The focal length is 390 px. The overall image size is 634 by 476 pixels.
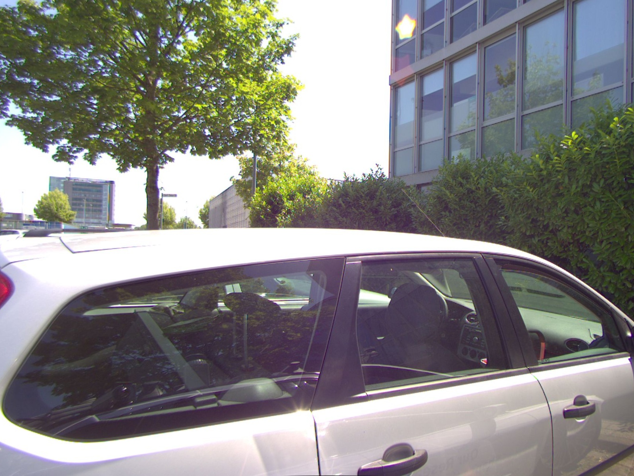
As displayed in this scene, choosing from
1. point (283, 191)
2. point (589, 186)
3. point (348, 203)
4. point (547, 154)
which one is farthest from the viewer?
point (283, 191)

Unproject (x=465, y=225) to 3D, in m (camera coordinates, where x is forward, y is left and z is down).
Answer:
(6.94, -2.69, -0.23)

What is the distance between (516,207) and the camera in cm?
563

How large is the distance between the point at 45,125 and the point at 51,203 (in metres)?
77.5

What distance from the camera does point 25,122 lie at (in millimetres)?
9429

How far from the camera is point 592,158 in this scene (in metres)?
4.64

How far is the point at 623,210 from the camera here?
438 cm

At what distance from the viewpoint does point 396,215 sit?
894 cm

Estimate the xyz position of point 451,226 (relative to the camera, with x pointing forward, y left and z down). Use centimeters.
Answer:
(712, -250, -21)

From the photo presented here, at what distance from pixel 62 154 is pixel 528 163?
10.8 metres

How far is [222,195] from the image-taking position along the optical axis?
61679 millimetres

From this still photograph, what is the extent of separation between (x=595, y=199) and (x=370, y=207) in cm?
487

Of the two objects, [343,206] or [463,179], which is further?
[343,206]

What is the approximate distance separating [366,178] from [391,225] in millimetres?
1217

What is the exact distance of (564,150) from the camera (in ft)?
16.0

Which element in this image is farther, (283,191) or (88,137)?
(283,191)

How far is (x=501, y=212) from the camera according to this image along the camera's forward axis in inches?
225

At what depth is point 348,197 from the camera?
30.0 ft

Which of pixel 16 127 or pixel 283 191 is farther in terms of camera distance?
pixel 283 191

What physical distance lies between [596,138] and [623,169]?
1.55 ft

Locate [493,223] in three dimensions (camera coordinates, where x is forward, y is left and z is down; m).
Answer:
(6.50, -2.99, -0.23)

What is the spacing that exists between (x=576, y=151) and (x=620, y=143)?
450mm

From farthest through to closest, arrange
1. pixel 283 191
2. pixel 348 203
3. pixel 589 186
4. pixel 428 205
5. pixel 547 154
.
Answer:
1. pixel 283 191
2. pixel 348 203
3. pixel 428 205
4. pixel 547 154
5. pixel 589 186
